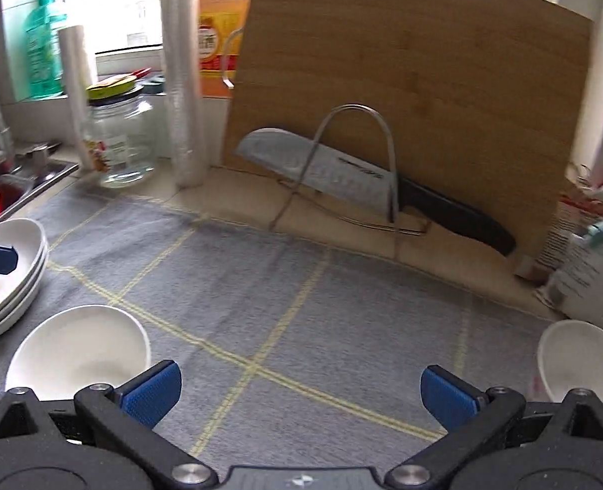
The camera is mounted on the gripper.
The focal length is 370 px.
Question: The white bowl at (591, 377) nearer to the lens than the knife at (365, 187)? Return JSON.
Answer: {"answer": true}

Question: The surface at (146, 398) or the surface at (509, 61): which one is farther away from the camera? Return JSON.
Answer: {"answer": "surface at (509, 61)"}

Question: Which has the larger distance to the camera, the surface at (231, 252) or the surface at (404, 370)? Return JSON.
Answer: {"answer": "surface at (231, 252)"}

Question: What is the depth value of the surface at (248, 305)? In centimetres, please. Return JSON.
Answer: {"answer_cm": 31.6}

Question: Is the surface at (462, 172) less than 22 cm out from the lens? Return JSON.
Answer: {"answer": false}

Question: In this picture, how far from the camera is the surface at (519, 412)? In centimetres, please. Return JSON.
Answer: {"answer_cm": 7.4}

Question: Give an estimate of the distance between the knife at (365, 187) and the white bowl at (591, 377). In centimetres, please. Return JSON.
Answer: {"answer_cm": 27.1}

